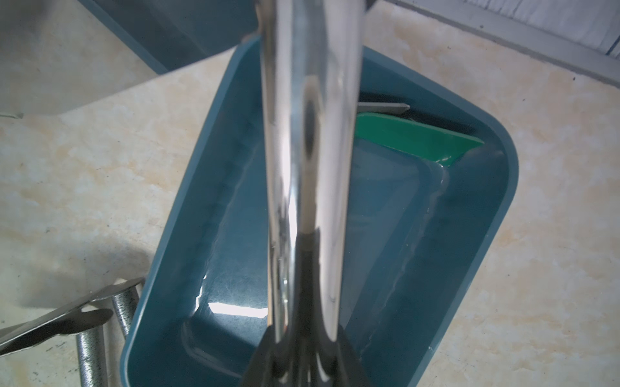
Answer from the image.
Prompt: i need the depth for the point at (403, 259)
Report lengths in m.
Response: 0.250

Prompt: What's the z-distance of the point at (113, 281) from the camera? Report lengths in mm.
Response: 268

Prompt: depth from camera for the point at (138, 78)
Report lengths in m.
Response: 0.244

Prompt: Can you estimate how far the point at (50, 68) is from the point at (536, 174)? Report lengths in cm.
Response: 53.8

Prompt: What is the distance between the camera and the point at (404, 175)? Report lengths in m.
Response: 0.243

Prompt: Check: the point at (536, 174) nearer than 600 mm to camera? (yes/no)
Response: Yes.

